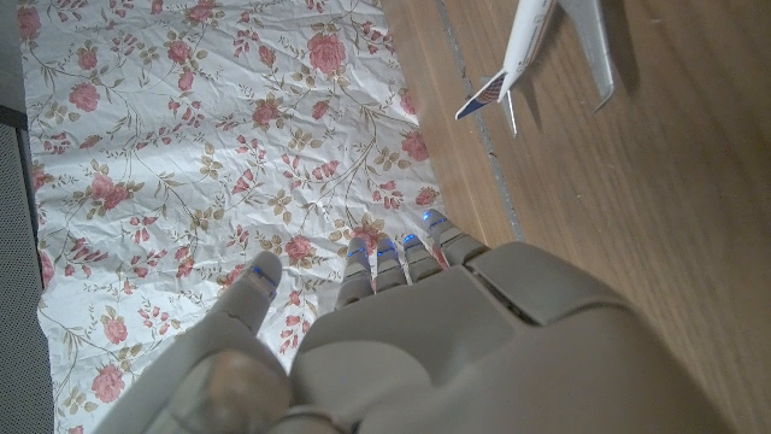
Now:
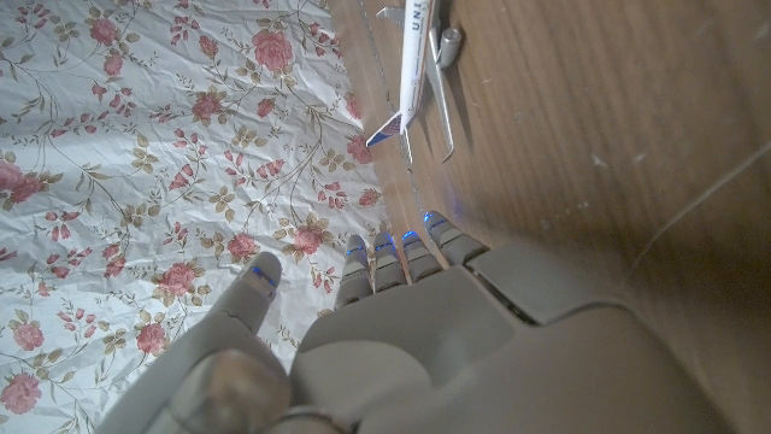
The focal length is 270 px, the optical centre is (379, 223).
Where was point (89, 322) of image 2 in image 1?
[164, 320]
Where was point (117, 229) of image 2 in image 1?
[187, 232]
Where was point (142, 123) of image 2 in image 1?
[209, 132]
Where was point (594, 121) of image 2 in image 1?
out of view
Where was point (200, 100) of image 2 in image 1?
[259, 107]
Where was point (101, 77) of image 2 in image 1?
[176, 93]
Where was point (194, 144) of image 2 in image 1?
[254, 149]
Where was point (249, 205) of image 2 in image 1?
[305, 207]
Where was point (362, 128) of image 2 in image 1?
[417, 123]
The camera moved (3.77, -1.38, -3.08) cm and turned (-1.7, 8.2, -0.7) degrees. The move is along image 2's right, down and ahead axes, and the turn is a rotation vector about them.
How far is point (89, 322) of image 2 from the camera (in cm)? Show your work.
Match in image 1: (164, 320)
Lens distortion: small, but non-square pixels can throw off triangulation
Depth: about 47.3 cm
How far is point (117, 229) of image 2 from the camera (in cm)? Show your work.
Match in image 1: (187, 232)
Lens distortion: small
Without the rotation = (187, 232) rotated by (1.7, -8.2, 0.7) degrees = (122, 222)
Shift in y = 222 - 229 = -7 px, too small to triangulate
Depth: about 49.8 cm
